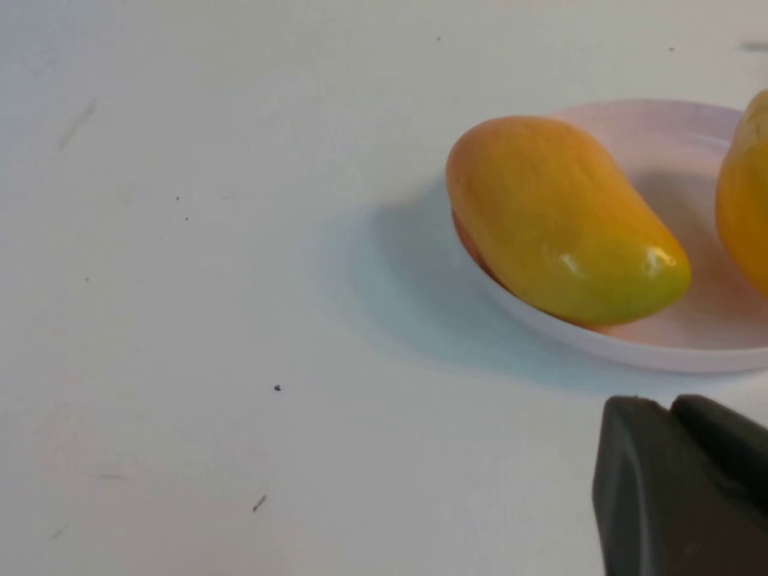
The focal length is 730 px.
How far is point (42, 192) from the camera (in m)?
0.411
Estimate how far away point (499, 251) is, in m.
0.284
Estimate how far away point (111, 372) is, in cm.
30.3
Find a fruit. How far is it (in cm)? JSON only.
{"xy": [550, 213], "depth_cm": 26.9}
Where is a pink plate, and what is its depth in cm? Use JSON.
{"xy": [670, 144], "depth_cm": 38.4}
